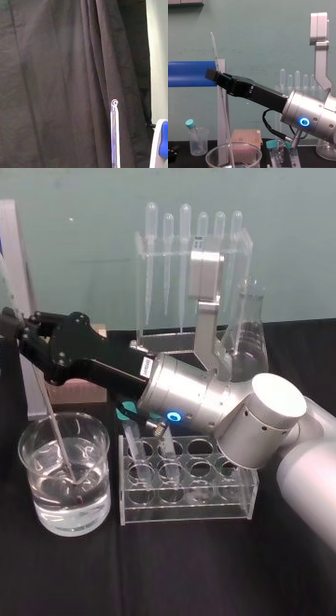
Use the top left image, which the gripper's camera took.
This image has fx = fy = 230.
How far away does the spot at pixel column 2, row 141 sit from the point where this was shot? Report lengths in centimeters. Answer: About 115.7 centimeters.
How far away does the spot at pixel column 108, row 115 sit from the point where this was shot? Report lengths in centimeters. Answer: About 96.6 centimeters.
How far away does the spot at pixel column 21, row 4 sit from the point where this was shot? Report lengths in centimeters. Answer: About 122.4 centimeters.
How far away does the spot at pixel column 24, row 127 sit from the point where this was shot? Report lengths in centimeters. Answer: About 115.7 centimeters.
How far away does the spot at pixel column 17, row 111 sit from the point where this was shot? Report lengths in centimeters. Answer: About 116.7 centimeters.
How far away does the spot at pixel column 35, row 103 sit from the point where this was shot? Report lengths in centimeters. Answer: About 116.6 centimeters.
